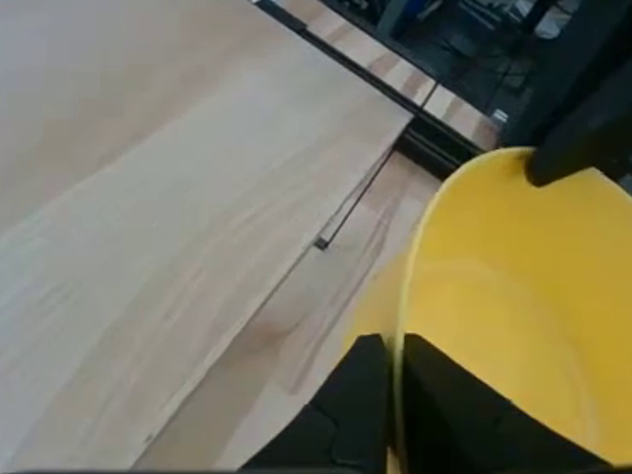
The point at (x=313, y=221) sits 27 centimeters from the camera.
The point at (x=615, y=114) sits 13 centimeters from the camera.
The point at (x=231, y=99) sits 30 centimeters from the camera.
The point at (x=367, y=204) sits 53 centimeters from the camera.
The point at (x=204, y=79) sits 31 centimeters from the camera.
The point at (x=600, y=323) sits 16 centimeters from the camera.
